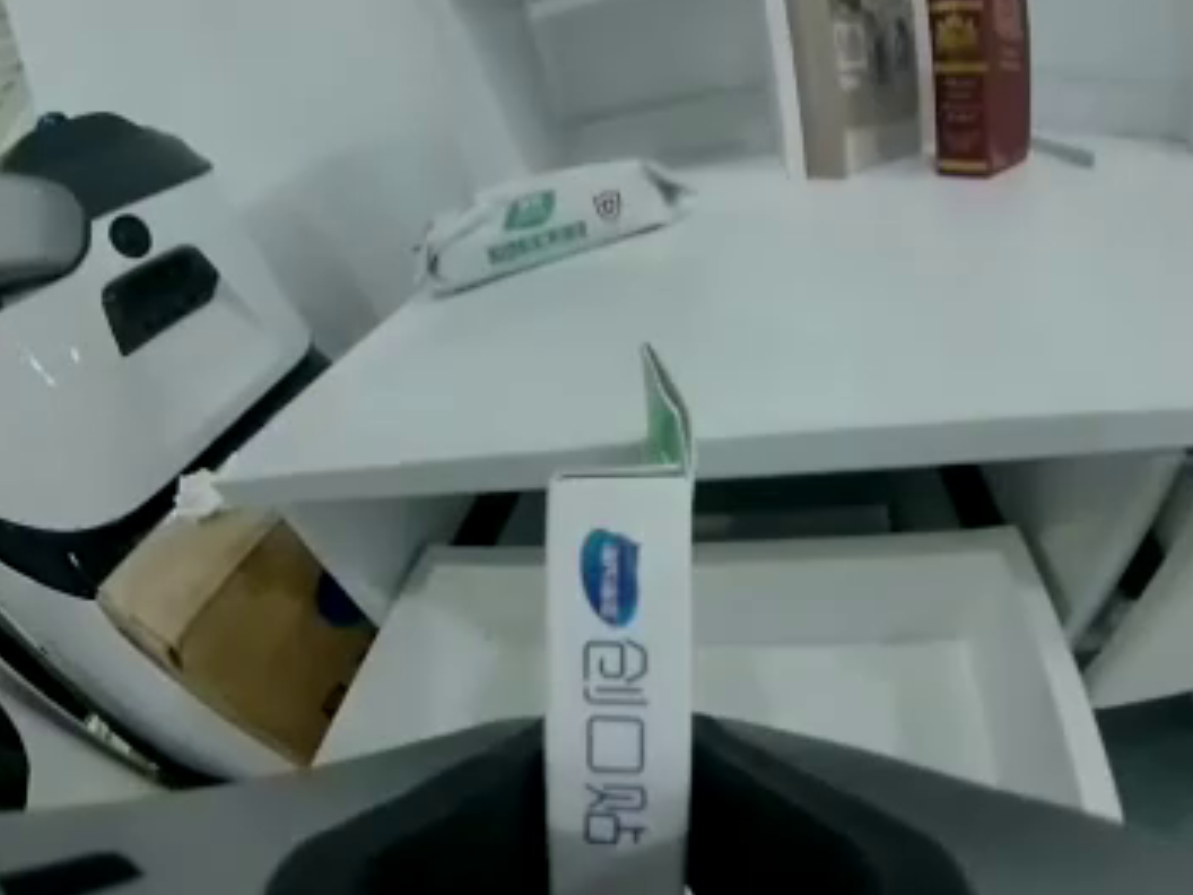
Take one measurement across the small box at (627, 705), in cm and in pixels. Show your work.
Real size ≈ 2.7 cm
Opposite edges: (543, 705), (693, 705)
Size in the image = 693 - 543 = 150 px
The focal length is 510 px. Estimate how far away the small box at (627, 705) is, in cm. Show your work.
Distance from the camera = focal length · real size / size in the image = 510 · 2.7 / 150 = 9.2 cm
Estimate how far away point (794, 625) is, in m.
0.273
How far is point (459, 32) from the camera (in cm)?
36.4
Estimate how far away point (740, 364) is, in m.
0.170
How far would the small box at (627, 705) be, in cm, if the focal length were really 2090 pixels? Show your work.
Distance from the camera = focal length · real size / size in the image = 2090 · 2.7 / 150 = 37.6 cm
